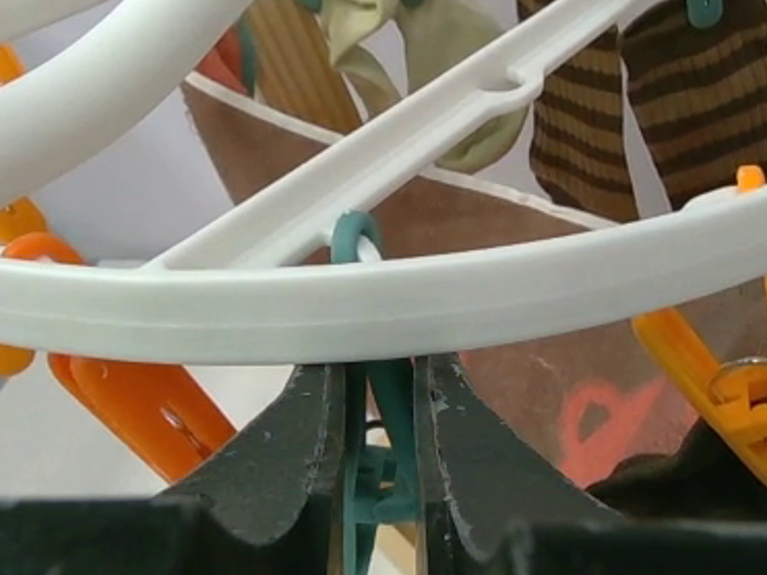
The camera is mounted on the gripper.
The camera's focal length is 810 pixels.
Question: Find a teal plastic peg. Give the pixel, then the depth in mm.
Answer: (369, 499), 130 mm

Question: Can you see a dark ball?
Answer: no

